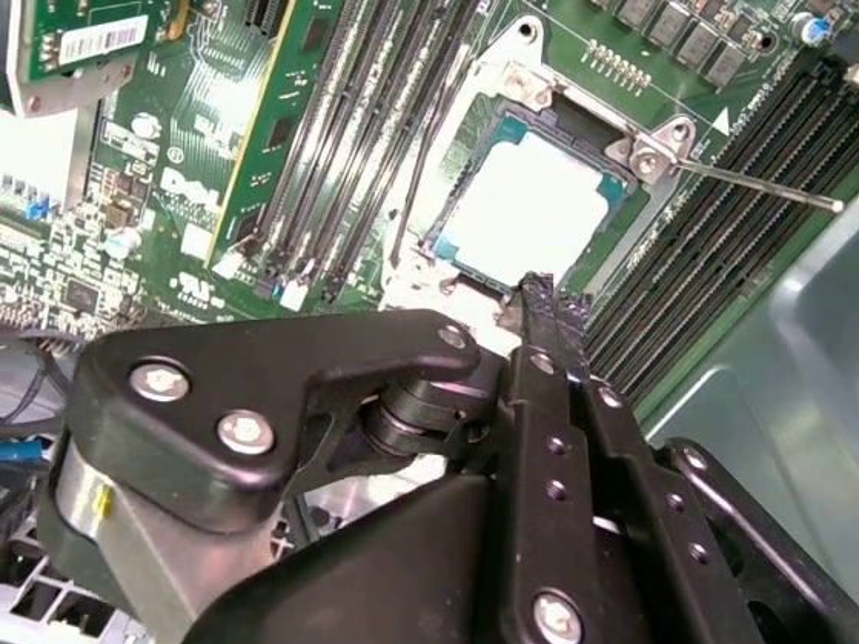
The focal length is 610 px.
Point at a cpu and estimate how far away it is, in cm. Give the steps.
Pixel: (532, 214)
Edge pixels: (490, 277), (565, 154)
Size in the image = sqrt((565 - 490)^2 + (277 - 154)^2) = 144 px
Actual size ≈ 4.8 cm
Distance from the camera = focal length * actual size / size in the image = 610 * 4.8 / 144 = 20.3 cm
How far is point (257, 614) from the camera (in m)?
0.055
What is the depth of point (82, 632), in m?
0.233
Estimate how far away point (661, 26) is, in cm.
16.8
